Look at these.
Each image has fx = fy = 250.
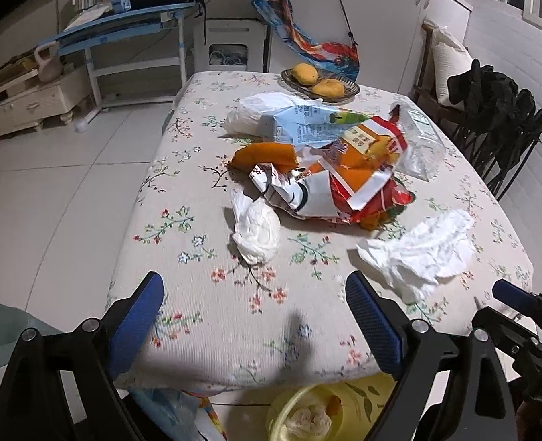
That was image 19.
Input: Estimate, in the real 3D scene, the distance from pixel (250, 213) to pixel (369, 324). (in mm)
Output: 124mm
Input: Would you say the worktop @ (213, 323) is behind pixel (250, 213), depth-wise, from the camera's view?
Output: no
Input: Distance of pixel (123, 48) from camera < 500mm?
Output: no
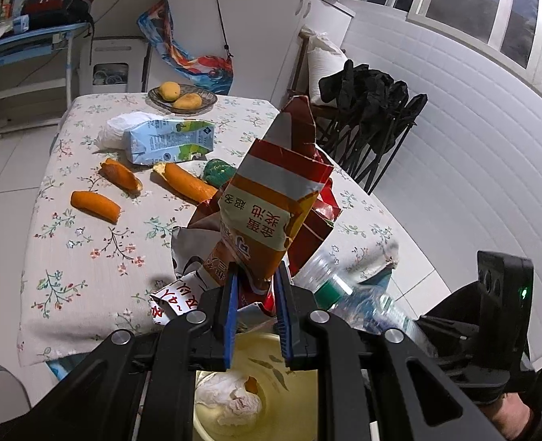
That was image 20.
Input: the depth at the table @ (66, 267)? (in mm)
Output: 159mm
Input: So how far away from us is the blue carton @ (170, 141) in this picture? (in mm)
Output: 301mm
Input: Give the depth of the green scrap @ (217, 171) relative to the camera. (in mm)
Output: 292mm
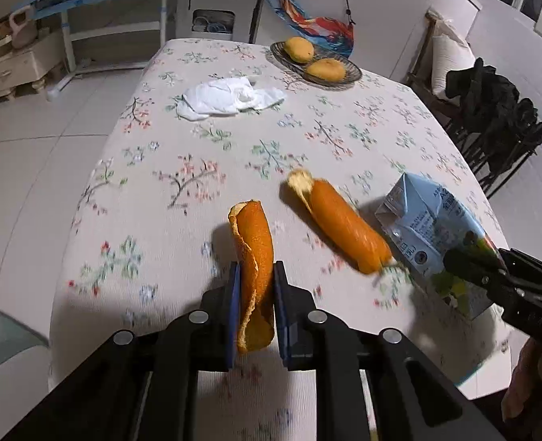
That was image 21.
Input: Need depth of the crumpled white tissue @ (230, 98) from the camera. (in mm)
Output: 216mm
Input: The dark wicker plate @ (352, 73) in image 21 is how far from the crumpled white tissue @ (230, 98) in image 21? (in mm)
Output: 235mm
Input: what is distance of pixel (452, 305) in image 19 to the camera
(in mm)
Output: 166mm
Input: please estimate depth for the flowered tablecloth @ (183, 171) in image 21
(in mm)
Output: 176mm
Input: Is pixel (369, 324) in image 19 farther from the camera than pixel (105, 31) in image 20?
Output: no
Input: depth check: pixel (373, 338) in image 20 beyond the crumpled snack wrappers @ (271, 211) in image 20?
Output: no
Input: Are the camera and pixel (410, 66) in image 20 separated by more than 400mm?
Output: yes
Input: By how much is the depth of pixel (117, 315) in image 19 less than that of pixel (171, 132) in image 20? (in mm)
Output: 220mm
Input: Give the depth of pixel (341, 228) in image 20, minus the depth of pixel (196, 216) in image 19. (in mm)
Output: 127mm
